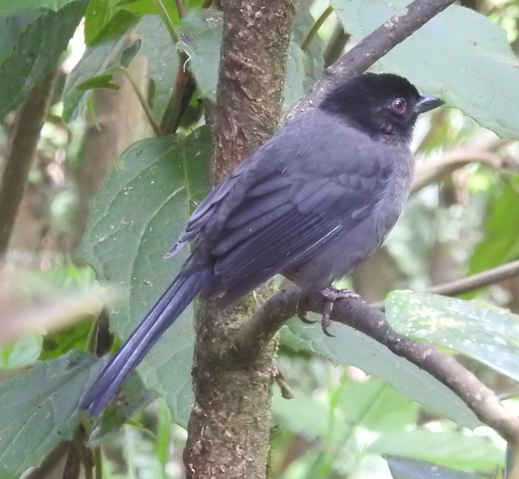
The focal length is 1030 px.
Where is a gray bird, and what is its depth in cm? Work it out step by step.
Location: (291, 210)
Opposite edges: (81, 403), (431, 96)
Span in the image = sqrt((431 - 81)^2 + (403 - 96)^2) = 466 px
Real span ≈ 17.5 cm
Distance = focal length * real span / span in the image = 1030 * 17.5 / 466 = 38.7 cm
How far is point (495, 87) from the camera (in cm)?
32.6
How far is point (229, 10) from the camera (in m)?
0.311
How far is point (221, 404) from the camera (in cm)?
30.7
